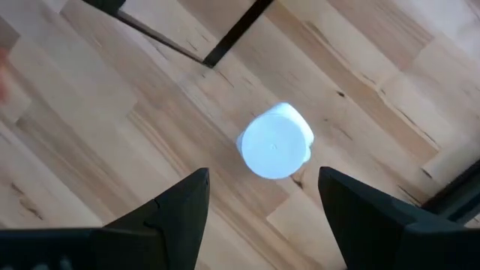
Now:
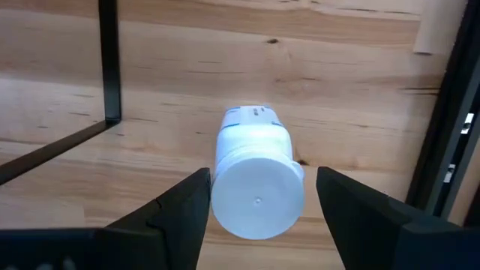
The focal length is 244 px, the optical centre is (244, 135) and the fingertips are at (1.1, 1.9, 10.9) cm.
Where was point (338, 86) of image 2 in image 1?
[360, 153]
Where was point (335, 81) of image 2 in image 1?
[361, 148]
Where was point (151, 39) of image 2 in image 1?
[271, 37]
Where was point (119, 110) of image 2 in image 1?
[216, 61]
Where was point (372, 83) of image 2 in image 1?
[381, 167]
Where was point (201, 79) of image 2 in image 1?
[280, 82]
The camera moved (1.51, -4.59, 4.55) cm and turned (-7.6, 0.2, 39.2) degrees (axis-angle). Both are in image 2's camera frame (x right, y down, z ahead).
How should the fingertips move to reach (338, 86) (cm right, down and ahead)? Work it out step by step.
Match in image 1: (360, 153)
Lens distortion: small
Without the rotation = (360, 153) rotated by (7.6, -0.2, -39.2) degrees = (336, 44)
Disparity in y = 44 - 86 = -42 px
Pixels from centre = 44 - 135 = -91 px
Depth = (focal length · move down - pixels from centre · move ahead) / disparity = (244 · (-4.59) - (-91) · 4.55) / (-42) = (-1119.96 - (-414.05)) / (-42) = -705.91 / (-42) = 16.8 cm
Right of the camera = (x - centre x) · depth / focal length = (338 - 244) · 16.8 / 244 = 6.5 cm
Down from the camera = (y - centre y) · depth / focal length = (86 - 135) · 16.8 / 244 = -3.4 cm
Offset = (right, down, depth) - fingertips = (6.5, -3.4, 16.8) - (1.1, 1.9, 10.9) = (5.4, -5.3, 5.9) cm
Would the fingertips close on that exact spot? no
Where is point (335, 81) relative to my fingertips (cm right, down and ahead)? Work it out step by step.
Match in image 1: (361, 148)
Lens distortion: small
Without the rotation = (361, 148) rotated by (7.6, -0.2, -39.2) degrees = (333, 40)
Disparity in y = 40 - 81 = -41 px
Pixels from centre = 40 - 135 = -95 px
Depth = (focal length · move down - pixels from centre · move ahead) / disparity = (244 · (-4.59) - (-95) · 4.55) / (-41) = (-1119.96 - (-432.25)) / (-41) = -687.71 / (-41) = 16.8 cm
Right of the camera = (x - centre x) · depth / focal length = (335 - 244) · 16.8 / 244 = 6.3 cm
Down from the camera = (y - centre y) · depth / focal length = (81 - 135) · 16.8 / 244 = -3.7 cm
Offset = (right, down, depth) - fingertips = (6.3, -3.7, 16.8) - (1.1, 1.9, 10.9) = (5.2, -5.6, 5.9) cm
Would the fingertips close on that exact spot? no
